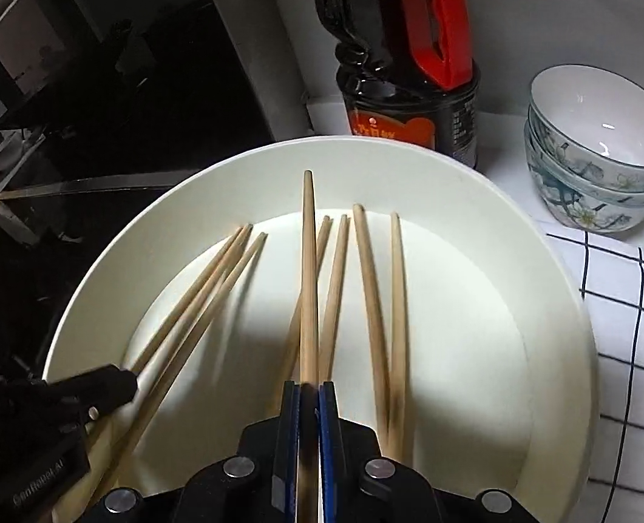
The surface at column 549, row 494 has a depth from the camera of 0.103 m.
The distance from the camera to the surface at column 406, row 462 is 0.157 m.
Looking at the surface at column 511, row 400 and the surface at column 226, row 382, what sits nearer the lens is the surface at column 511, row 400.
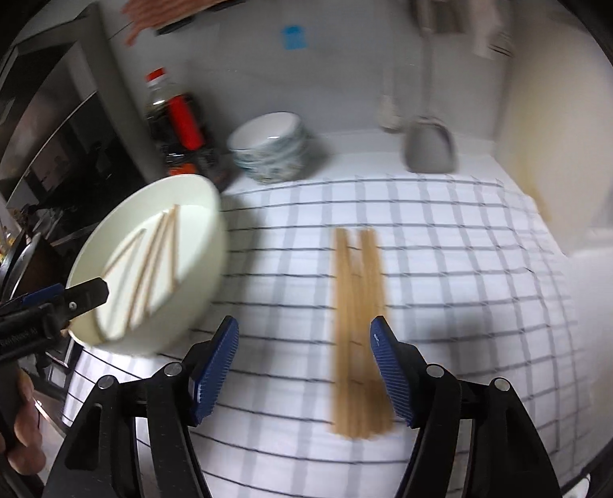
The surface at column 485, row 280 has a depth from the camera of 0.229 m.
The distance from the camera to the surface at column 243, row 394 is 0.200 m.
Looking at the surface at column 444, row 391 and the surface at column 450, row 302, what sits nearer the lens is the surface at column 444, row 391.
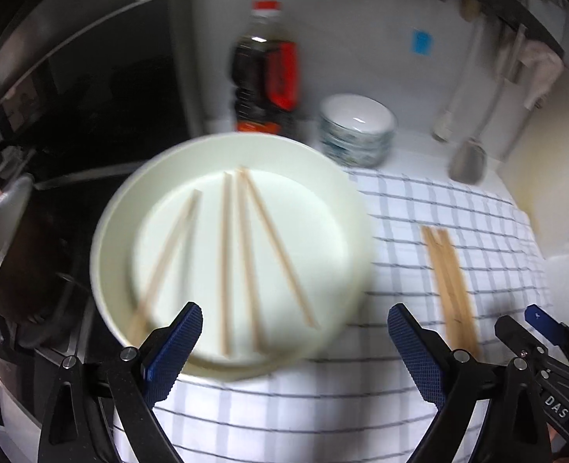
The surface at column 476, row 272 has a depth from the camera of 0.272 m.
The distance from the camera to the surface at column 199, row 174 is 0.318 m.
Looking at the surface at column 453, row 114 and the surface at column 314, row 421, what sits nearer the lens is the surface at column 314, row 421.
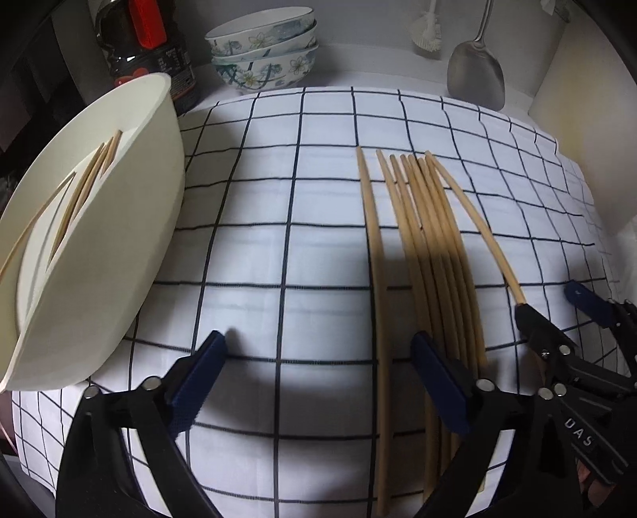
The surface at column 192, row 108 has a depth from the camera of 0.227 m.
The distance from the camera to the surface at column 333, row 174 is 0.161 m.
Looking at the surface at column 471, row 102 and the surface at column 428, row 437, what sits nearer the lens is the surface at column 428, row 437.
